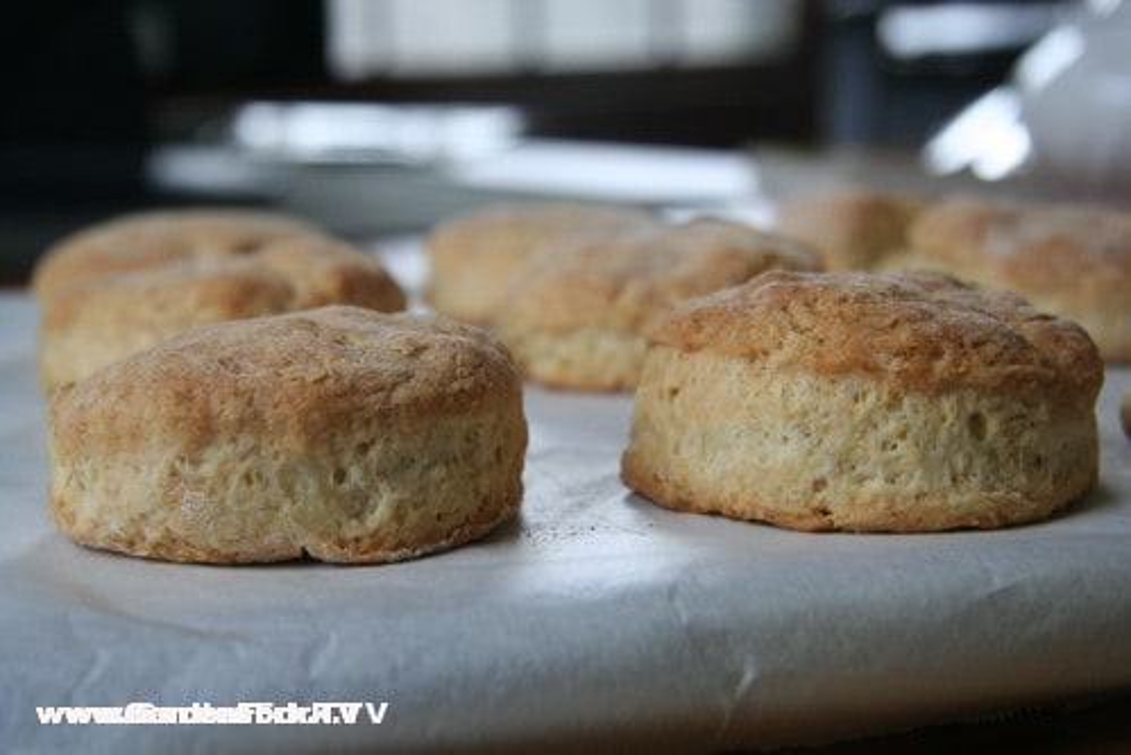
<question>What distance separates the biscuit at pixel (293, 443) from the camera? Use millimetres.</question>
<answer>322</answer>
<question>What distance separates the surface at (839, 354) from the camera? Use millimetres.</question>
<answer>337</answer>
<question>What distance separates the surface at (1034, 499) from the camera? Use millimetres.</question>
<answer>340</answer>
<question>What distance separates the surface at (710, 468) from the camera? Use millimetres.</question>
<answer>348</answer>
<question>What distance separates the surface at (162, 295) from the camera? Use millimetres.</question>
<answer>426</answer>
